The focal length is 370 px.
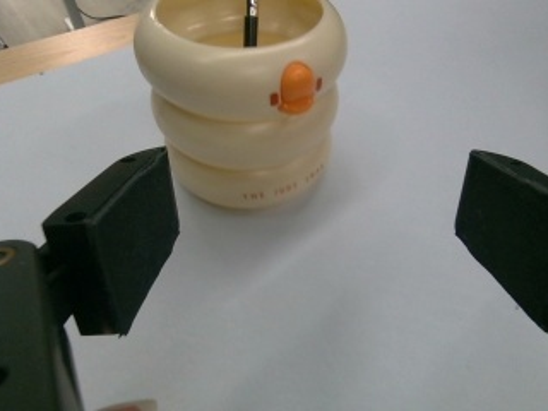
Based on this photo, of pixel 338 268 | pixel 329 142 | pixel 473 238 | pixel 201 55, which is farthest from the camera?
pixel 329 142

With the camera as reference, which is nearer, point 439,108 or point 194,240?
point 194,240

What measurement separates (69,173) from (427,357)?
233 millimetres

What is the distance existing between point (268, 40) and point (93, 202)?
7.07 inches

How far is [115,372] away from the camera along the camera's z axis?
0.168m

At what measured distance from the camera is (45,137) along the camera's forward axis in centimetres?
26.4

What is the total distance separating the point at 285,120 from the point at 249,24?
58 millimetres

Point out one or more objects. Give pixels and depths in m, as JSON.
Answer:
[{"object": "stick", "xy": [250, 21], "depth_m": 0.190}, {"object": "pot", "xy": [242, 103], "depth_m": 0.157}]

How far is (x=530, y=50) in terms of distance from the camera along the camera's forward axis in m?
0.345

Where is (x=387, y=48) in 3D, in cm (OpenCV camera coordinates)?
(10.8, -14.8, 34.4)

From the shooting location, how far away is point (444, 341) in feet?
0.575

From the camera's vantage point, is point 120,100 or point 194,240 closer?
point 194,240

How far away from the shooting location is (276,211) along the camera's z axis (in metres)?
0.225

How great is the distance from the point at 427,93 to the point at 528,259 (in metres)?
0.256

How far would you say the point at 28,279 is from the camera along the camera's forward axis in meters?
0.062

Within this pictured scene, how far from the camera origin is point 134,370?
16.8 centimetres

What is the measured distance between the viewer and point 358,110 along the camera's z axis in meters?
0.285

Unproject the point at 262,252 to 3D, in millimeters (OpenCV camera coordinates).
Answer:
(-6, 26, 207)
